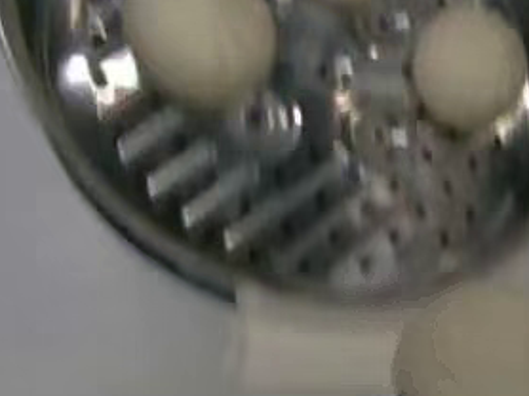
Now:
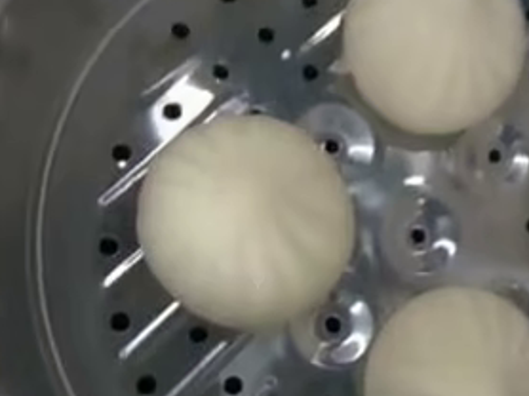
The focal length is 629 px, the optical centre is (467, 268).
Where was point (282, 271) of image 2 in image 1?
[226, 51]
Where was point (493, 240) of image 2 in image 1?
[381, 81]
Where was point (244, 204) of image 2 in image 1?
[204, 0]
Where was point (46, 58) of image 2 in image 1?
out of view
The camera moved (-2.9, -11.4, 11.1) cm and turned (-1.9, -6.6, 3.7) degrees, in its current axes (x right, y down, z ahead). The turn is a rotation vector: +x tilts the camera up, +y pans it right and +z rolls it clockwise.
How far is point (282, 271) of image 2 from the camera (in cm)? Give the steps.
Match in image 1: (226, 51)
Lens distortion: small
Without the rotation = (226, 51) rotated by (1.9, 6.6, -3.7) degrees = (290, 49)
Parallax in y = 49 - 271 = -222 px
Pixels from centre = 49 - 268 = -219 px
Depth = (focal length * move down - pixels from centre * move ahead) / parallax = (629 * (-11.4) - (-219) * 11.1) / (-222) = (-7170.6 - (-2430.9)) / (-222) = -4739.7 / (-222) = 21.3 cm
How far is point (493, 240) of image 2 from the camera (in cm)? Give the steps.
Match in image 1: (381, 81)
Lens distortion: small
Without the rotation = (381, 81) rotated by (1.9, 6.6, -3.7) degrees = (441, 64)
Parallax in y = 64 - 240 = -176 px
Pixels from centre = 64 - 268 = -204 px
Depth = (focal length * move down - pixels from centre * move ahead) / parallax = (629 * (-11.4) - (-204) * 11.1) / (-176) = (-7170.6 - (-2264.4)) / (-176) = -4906.2 / (-176) = 27.9 cm
